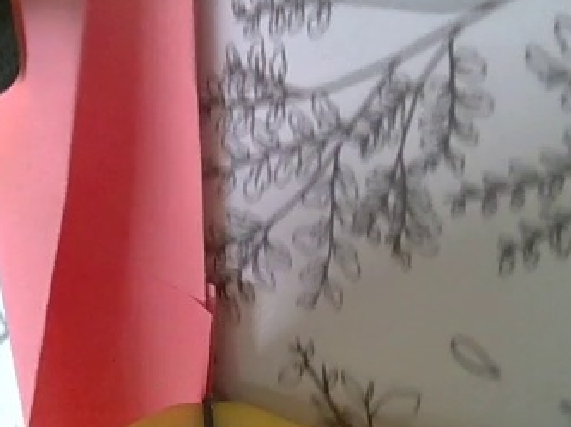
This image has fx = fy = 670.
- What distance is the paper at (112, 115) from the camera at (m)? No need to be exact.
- 0.09 meters
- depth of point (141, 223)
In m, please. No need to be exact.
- 0.10 meters
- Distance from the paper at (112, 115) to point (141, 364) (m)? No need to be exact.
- 0.04 meters
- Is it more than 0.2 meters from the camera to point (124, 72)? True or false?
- false
